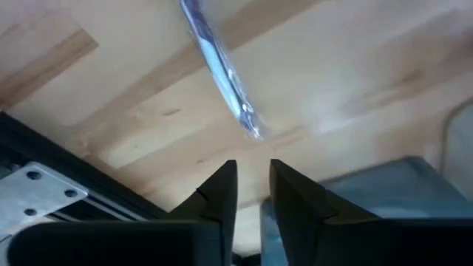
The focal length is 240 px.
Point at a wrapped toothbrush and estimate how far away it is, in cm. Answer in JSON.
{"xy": [218, 67], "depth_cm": 14.8}
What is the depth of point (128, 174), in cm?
21.7
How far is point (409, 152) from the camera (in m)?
0.229
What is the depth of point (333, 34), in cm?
14.5
